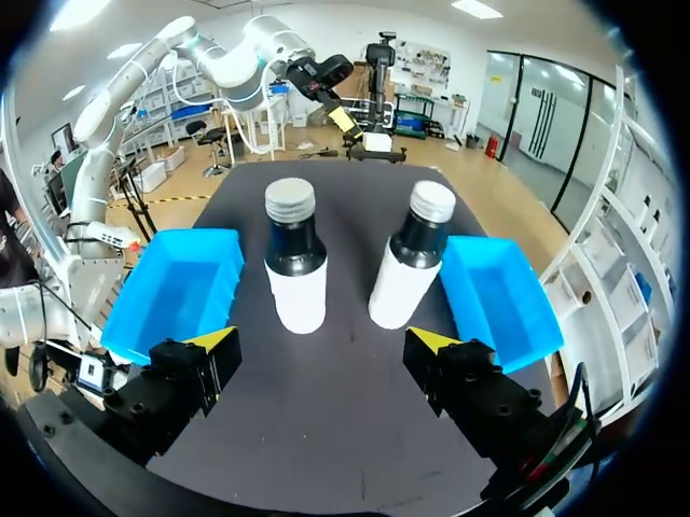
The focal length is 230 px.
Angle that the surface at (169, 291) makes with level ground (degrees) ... 2°
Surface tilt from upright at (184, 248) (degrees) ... 6°
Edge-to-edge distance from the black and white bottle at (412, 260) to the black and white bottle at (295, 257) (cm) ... 6.0 cm
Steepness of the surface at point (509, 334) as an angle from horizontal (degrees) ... 2°
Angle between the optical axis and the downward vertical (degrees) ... 43°
